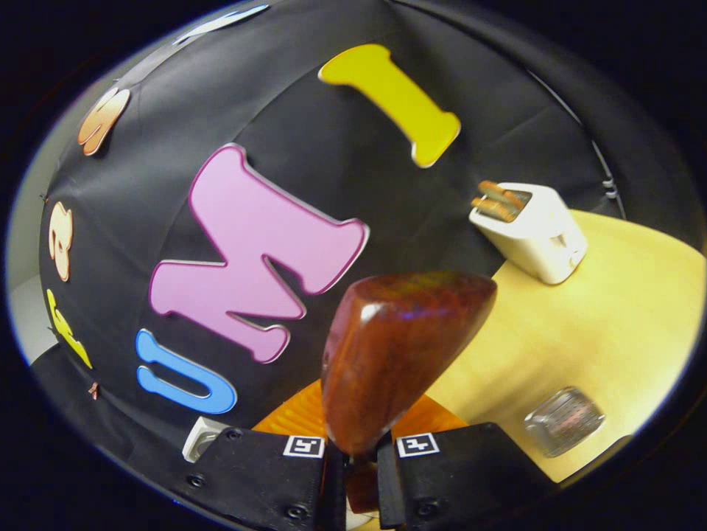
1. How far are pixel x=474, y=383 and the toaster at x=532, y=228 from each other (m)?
0.32 m
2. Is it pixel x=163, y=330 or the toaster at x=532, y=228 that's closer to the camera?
The toaster at x=532, y=228
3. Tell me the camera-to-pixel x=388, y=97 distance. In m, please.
0.30 m
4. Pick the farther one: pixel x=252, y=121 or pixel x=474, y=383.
Pixel x=474, y=383
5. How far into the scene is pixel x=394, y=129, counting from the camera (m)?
0.33 m
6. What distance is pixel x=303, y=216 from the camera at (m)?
0.34 m
